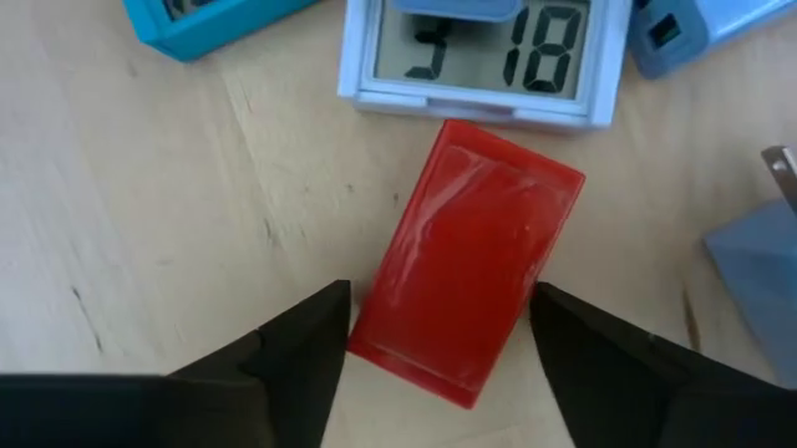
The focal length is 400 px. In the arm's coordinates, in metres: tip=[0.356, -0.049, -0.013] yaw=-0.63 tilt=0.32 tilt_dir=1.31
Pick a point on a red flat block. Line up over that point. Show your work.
Red flat block: at (471, 254)
Going straight down, the gripper lands at: (439, 298)
Offset right in the picture ≈ 0.007 m
Offset up in the picture ≈ 0.015 m
Picture right, in the arm's axes = (cos(yaw), sin(yaw)) = (cos(-0.63), sin(-0.63)) = (0.808, -0.589)
Picture up, in the arm's axes = (-sin(yaw), cos(yaw)) = (0.589, 0.808)
Move = offset right × picture right + offset up × picture up = 0.007 × (0.808, -0.589) + 0.015 × (0.589, 0.808) = (0.014, 0.008) m
Goal = tip + move = (0.356, -0.049) + (0.014, 0.008) = (0.370, -0.041) m
Length of the move = √(0.014² + 0.008²) = 0.016 m
Lined up before the move (within 0.02 m)? 0.016 < 0.02, so yes
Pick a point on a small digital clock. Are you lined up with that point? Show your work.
Small digital clock: at (483, 52)
Going straight down, the gripper lands at: (439, 298)
Offset right in the picture ≈ 0.011 m
Offset up in the picture ≈ 0.058 m
Picture right, in the arm's axes = (cos(yaw), sin(yaw)) = (cos(-0.63), sin(-0.63)) = (0.808, -0.589)
Picture up, in the arm's axes = (-sin(yaw), cos(yaw)) = (0.589, 0.808)
Move = offset right × picture right + offset up × picture up = 0.011 × (0.808, -0.589) + 0.058 × (0.589, 0.808) = (0.043, 0.040) m
Goal = tip + move = (0.356, -0.049) + (0.043, 0.040) = (0.399, -0.009) m
Length of the move = √(0.043² + 0.040²) = 0.059 m
Lined up (within 0.02 m)? 0.059 ≥ 0.02, so no
